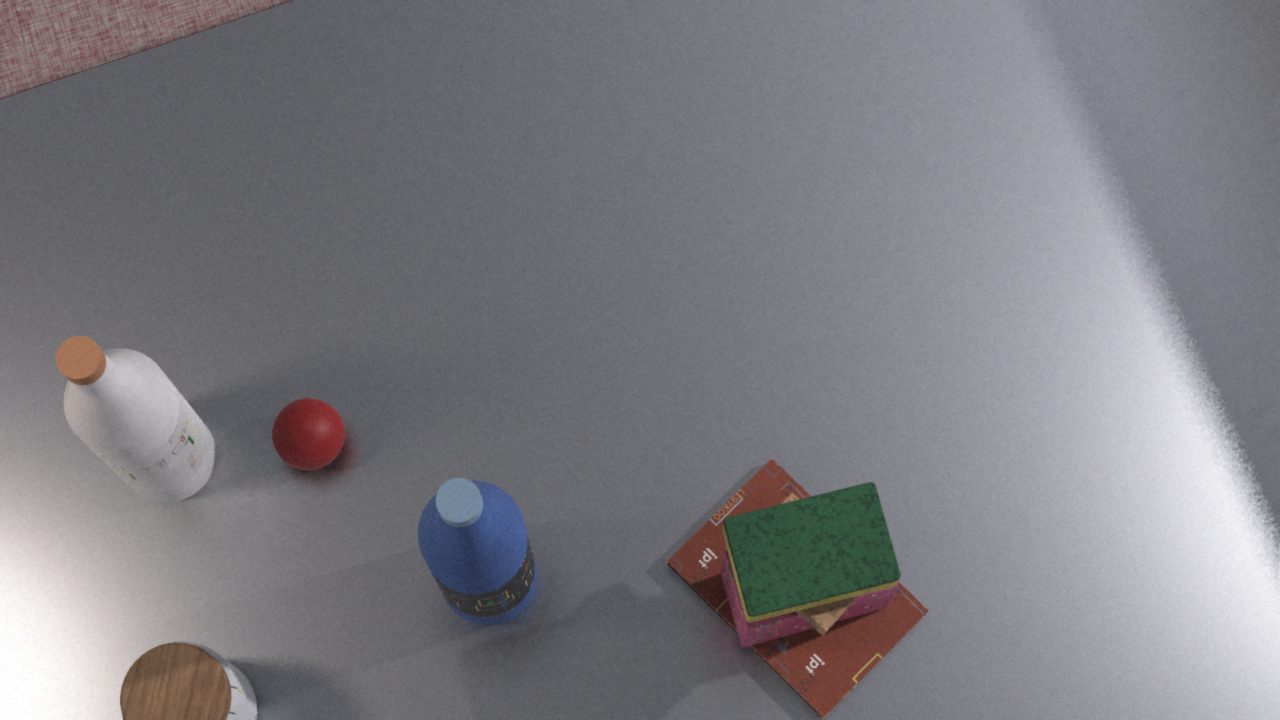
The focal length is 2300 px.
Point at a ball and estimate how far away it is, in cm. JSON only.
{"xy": [308, 434], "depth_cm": 178.0}
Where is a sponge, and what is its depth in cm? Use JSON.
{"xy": [810, 552], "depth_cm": 163.8}
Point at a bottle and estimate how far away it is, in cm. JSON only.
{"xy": [135, 420], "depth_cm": 162.7}
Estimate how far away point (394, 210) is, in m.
1.886
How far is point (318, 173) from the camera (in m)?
1.894
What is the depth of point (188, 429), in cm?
172.3
